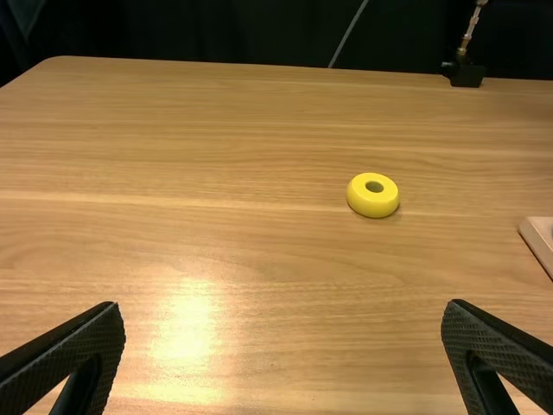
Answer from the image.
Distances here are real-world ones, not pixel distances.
I'm wondering how far the point at (350,311) is from the point at (275,351). Answer in a sentence. A straight line from the point at (275,351) to the point at (350,311) would be 60 millimetres long.
I want to know how far the point at (275,351) is from the camera. Answer in a sentence. In this image, the depth of the point at (275,351) is roughly 212 millimetres.
closer to camera: the point at (350,311) or the point at (138,41)? Answer in a sentence. In this photo, of the point at (350,311) and the point at (138,41), the one closer to the camera is the point at (350,311).
So how far away from us is the point at (333,130) in this picture? Answer in a sentence. From where the picture was taken, the point at (333,130) is about 421 millimetres away.
Between the point at (43,18) and the point at (249,372), which is nearer the lens? Answer in a sentence. Between the point at (249,372) and the point at (43,18), the one that comes first in depth is the point at (249,372).
The point at (133,342) is how far from the camera? Answer in a sentence. The distance from the camera to the point at (133,342) is 213 millimetres.
